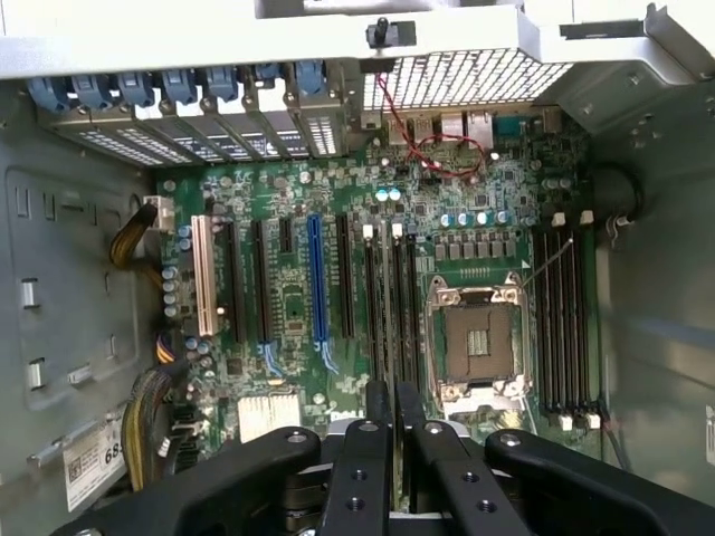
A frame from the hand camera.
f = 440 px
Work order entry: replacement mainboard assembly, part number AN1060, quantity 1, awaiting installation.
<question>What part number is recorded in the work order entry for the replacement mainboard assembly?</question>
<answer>AN1060</answer>
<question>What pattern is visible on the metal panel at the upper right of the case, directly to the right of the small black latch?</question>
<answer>A grid of small perforations</answer>
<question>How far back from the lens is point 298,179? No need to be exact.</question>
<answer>33 centimetres.</answer>
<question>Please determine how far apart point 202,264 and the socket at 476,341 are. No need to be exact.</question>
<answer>21 centimetres.</answer>
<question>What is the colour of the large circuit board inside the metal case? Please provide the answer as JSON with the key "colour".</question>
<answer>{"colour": "green"}</answer>
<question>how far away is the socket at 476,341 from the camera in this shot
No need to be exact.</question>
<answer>33 centimetres.</answer>
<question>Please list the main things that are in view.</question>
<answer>Metal computer case, motherboard, cables, expansion slots, memory slots, processor socket, heatsink, black gripper</answer>
